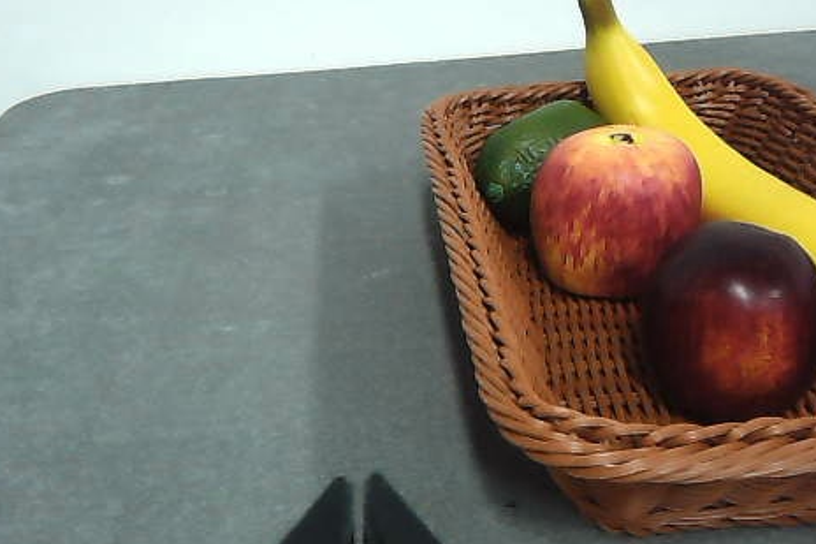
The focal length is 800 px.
Prompt: Okay, so there's the wicker basket at (560,421). Is the red-yellow apple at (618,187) farther from the camera than that, or closer?
Response: farther

Prompt: The red-yellow apple narrower than 0.03 m?
Response: no

Prompt: depth check: moving the banana to the wicker basket at (560,421), does it go closer to the camera or farther from it?
Response: closer

Prompt: With respect to the wicker basket at (560,421), does the red-yellow apple appear down or up in the frame?
Response: up

